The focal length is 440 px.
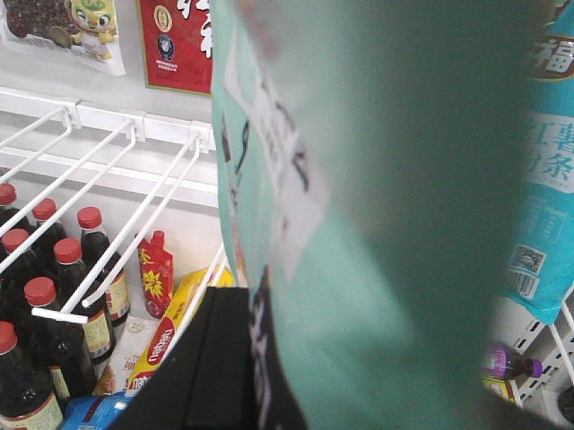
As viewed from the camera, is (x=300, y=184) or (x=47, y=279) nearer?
(x=300, y=184)

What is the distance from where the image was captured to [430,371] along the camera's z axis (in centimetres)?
6.3

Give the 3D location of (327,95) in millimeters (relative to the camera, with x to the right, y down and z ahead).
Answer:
(6, -17, 66)

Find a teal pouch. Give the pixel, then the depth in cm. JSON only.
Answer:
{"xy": [386, 198], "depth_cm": 5.9}

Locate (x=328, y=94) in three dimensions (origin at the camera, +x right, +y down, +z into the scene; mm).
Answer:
(6, -17, 66)

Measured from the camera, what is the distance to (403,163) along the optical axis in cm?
5.4

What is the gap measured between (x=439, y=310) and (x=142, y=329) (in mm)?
737

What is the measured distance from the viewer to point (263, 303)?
0.085 meters

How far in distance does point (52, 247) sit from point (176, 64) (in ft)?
1.098

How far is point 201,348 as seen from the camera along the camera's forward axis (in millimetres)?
88

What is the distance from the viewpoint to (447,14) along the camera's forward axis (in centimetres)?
5.1

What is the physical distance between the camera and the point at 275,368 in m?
0.075

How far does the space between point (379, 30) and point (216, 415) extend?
0.202ft

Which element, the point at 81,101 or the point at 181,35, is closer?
the point at 181,35

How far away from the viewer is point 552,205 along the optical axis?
435mm

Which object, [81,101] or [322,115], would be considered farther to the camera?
[81,101]

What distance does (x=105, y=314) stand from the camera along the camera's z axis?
651 millimetres

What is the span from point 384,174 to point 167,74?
1.606ft
